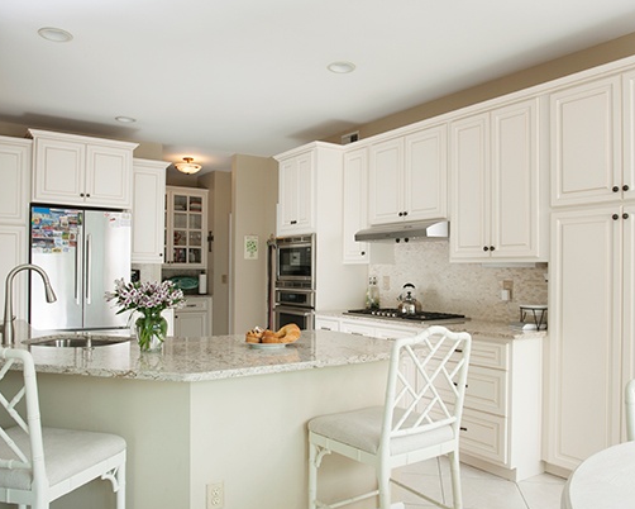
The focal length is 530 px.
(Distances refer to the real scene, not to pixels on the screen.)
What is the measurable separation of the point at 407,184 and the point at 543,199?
1.23 m

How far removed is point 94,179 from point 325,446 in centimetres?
369

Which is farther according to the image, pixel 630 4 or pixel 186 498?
pixel 630 4

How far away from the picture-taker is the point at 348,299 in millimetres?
5121

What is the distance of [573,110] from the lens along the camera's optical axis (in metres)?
3.15

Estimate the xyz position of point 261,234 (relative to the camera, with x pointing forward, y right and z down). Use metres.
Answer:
(6.60, -0.70, -0.24)

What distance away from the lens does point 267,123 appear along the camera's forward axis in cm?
517

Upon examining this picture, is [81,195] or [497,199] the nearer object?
[497,199]

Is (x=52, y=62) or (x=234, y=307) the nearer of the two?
(x=52, y=62)

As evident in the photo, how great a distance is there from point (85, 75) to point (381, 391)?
3110mm

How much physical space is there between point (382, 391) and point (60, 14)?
2.70 m

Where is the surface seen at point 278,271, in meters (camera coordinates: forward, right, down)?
(5.49, -0.40, 0.18)

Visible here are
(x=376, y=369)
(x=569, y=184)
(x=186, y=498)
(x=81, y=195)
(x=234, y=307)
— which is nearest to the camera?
(x=186, y=498)

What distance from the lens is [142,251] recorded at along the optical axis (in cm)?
527

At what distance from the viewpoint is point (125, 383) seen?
209cm

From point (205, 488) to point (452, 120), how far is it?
3000mm

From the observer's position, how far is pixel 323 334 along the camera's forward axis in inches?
116

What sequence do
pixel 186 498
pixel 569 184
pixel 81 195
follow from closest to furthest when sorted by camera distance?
1. pixel 186 498
2. pixel 569 184
3. pixel 81 195

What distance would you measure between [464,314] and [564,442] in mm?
1262

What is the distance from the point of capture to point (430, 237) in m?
3.93

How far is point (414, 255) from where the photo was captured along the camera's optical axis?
4.71 m

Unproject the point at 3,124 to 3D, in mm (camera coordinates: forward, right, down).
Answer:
(5062, -3061, -1262)

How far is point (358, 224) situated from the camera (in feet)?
16.2
